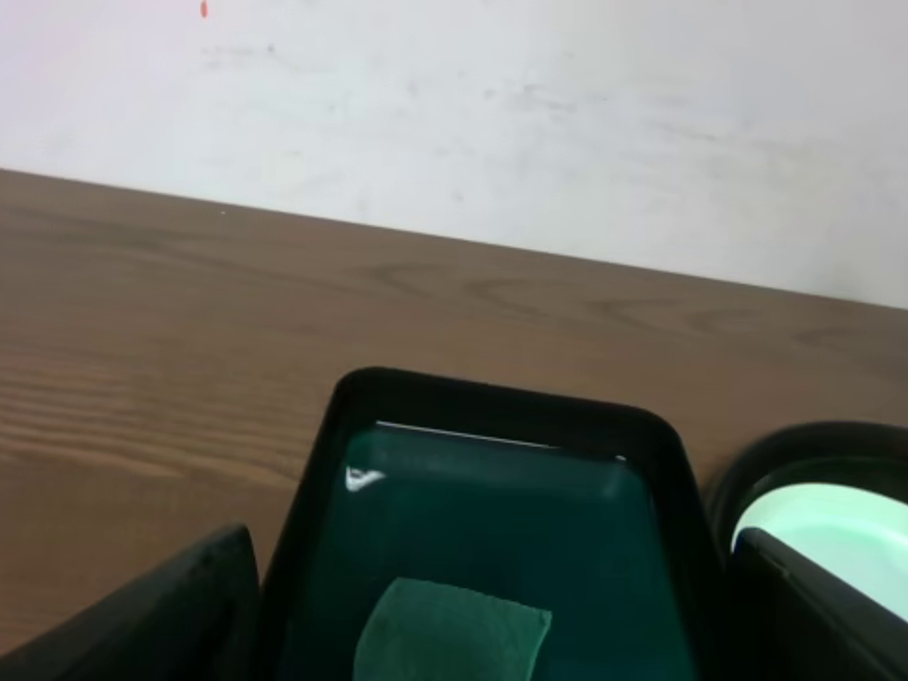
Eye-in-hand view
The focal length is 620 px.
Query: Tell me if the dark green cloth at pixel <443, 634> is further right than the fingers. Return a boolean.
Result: False
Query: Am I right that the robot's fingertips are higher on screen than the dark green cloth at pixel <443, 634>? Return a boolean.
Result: True.
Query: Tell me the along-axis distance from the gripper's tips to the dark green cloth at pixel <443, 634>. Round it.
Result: 8 centimeters.
